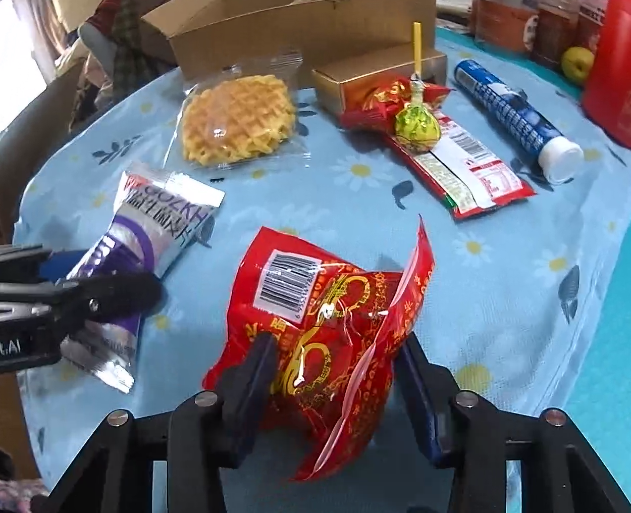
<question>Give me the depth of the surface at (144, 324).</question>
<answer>I'd estimate 14.6 centimetres.</answer>
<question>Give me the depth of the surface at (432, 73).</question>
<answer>I'd estimate 20.0 centimetres.</answer>
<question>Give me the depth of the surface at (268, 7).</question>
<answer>I'd estimate 34.8 centimetres.</answer>
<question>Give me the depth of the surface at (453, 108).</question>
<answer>I'd estimate 21.0 centimetres.</answer>
